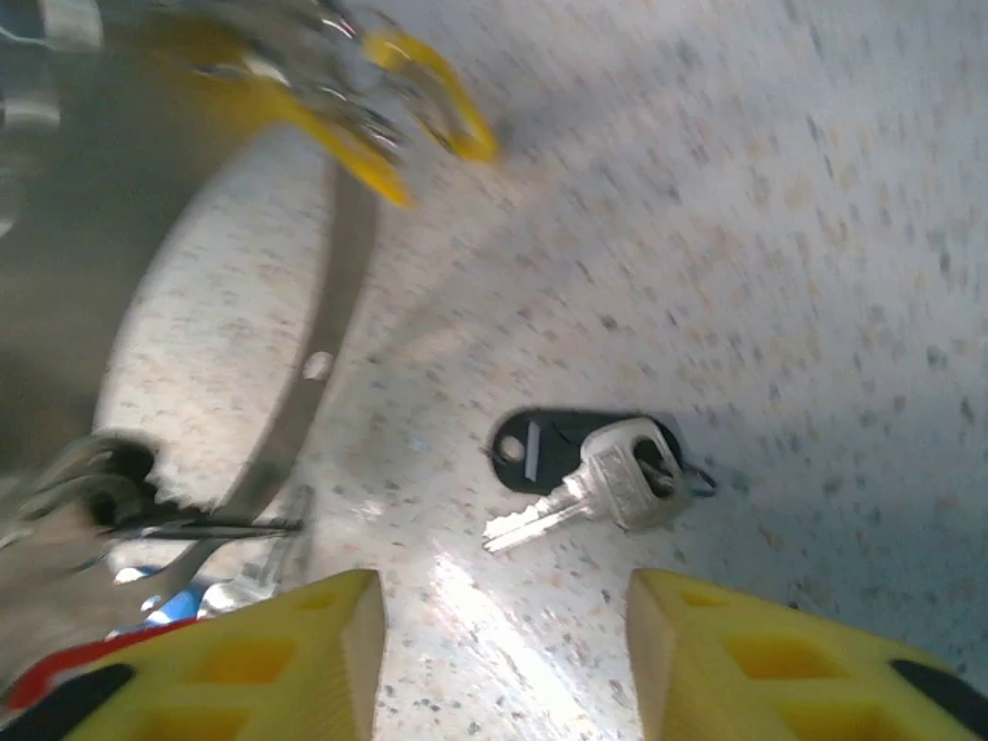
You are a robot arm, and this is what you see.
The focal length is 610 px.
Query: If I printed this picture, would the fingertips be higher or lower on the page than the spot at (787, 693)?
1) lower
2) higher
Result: 2)
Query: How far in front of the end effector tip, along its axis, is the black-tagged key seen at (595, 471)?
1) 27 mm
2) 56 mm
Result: 2)
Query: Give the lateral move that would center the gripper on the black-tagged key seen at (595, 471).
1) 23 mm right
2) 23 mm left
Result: 1)
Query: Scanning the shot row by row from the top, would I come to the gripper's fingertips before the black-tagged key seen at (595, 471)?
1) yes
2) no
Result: 2)
